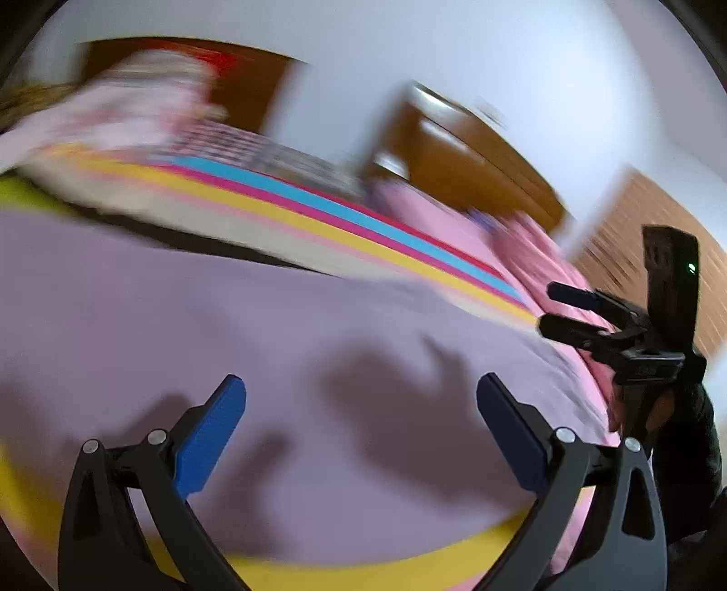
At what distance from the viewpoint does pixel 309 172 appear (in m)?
1.179

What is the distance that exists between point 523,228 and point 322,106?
125.2cm

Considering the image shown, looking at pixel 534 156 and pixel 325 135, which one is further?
pixel 534 156

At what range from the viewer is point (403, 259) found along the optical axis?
0.424 metres

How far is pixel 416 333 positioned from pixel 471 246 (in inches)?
38.57

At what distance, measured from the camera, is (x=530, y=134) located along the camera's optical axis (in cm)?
148.9

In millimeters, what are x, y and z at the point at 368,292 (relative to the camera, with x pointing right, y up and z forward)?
(8, 8, 292)

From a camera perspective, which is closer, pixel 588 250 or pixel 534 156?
pixel 534 156

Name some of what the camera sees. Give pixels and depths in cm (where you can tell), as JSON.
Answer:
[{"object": "wardrobe", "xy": [617, 220]}, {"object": "wooden headboard", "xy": [477, 154], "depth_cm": 145.4}, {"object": "pink quilt", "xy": [535, 255], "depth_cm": 114.3}, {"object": "lilac pants", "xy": [282, 346], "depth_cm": 20.2}]

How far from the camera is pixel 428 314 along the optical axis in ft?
1.057

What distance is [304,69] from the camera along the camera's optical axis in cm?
105.6

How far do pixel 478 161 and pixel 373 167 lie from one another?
664 mm

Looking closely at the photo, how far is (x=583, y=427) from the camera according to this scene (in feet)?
0.997

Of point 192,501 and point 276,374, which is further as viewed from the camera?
point 276,374

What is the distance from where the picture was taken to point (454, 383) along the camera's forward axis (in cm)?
26.2

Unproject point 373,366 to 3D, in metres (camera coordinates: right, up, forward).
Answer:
(0.010, -0.055, 0.230)

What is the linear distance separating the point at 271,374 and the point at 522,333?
0.432 metres

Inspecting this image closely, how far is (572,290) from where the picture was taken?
0.217 metres
